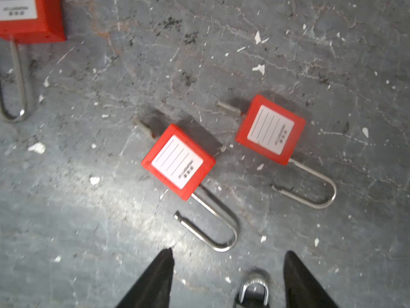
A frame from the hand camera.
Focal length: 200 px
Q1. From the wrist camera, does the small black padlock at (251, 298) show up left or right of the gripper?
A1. Right.

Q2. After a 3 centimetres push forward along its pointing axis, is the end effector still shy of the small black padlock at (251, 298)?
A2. Yes.

